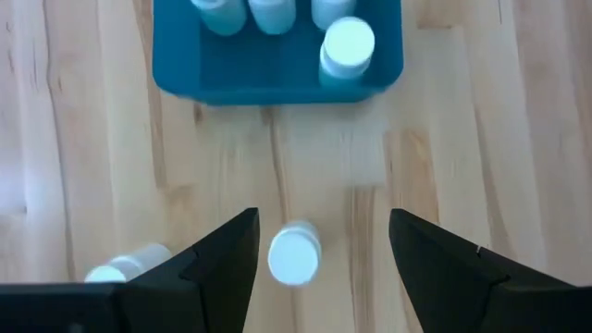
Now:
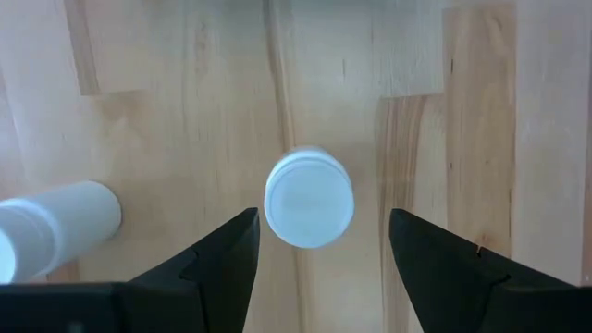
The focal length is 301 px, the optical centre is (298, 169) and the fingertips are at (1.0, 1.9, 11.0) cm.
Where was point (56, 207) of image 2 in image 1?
[142, 261]
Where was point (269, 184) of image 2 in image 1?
[272, 246]
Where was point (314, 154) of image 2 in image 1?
[298, 230]
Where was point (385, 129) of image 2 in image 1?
[350, 208]
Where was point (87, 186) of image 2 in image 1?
[154, 246]
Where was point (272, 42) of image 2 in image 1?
[275, 152]
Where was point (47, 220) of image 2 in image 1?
[139, 269]
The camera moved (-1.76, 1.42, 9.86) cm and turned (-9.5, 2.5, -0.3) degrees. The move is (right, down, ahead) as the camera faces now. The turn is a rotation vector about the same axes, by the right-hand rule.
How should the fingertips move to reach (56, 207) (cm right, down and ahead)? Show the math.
Match in image 1: (142, 261)
Lens distortion: small
Corrected for the turn = (142, 261) rotated by (9.5, -2.5, 0.3) degrees = (131, 209)
Shift in x = 131 - 56 = 75 px
Pixels from centre = 131 - 298 = -167 px
Depth = (focal length · move right - pixels from centre · move ahead) / shift = (301 · (-1.76) - (-167) · 9.86) / 75 = (-529.76 - (-1646.62)) / 75 = 1116.86 / 75 = 14.9 cm
Right of the camera ≈ -12.2 cm
Down from the camera ≈ 1.9 cm
Offset = (right, down, depth) - fingertips = (-12.2, 1.9, 14.9) - (1.0, 1.9, 11.0) = (-13.2, 0.0, 3.9) cm
Would the fingertips close on that exact spot? no
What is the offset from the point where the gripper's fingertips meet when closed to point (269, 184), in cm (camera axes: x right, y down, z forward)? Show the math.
Match in image 1: (272, 246)
Lens distortion: small, but the shift is too small to rely on once the turn is undone
Depth by eye ≈ 12.0 cm
Right of the camera = (x - centre x) · depth / focal length = (269 - 298) · 12.0 / 301 = -1.2 cm
Down from the camera = (y - centre y) · depth / focal length = (184 - 169) · 12.0 / 301 = 0.6 cm
Offset = (right, down, depth) - fingertips = (-1.2, 0.6, 12.0) - (1.0, 1.9, 11.0) = (-2.2, -1.3, 1.0) cm
Would the fingertips close on that exact spot? maybe
